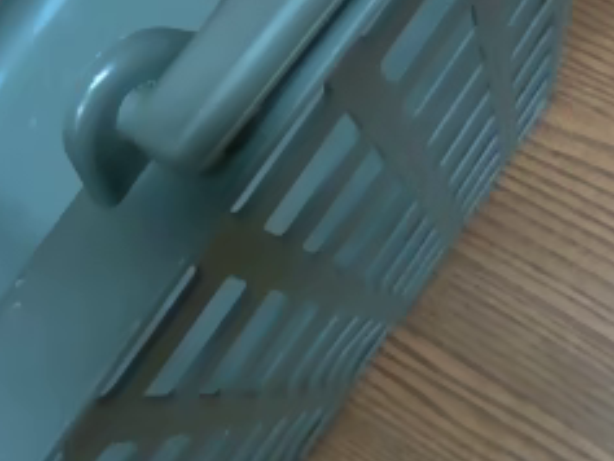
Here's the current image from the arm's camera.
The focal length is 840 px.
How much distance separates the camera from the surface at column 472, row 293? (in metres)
0.357
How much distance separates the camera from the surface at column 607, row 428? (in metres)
0.326
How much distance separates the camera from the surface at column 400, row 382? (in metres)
0.360
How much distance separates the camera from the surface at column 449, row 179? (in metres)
0.260
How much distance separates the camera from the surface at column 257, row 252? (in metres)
0.159
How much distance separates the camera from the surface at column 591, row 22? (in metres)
0.365
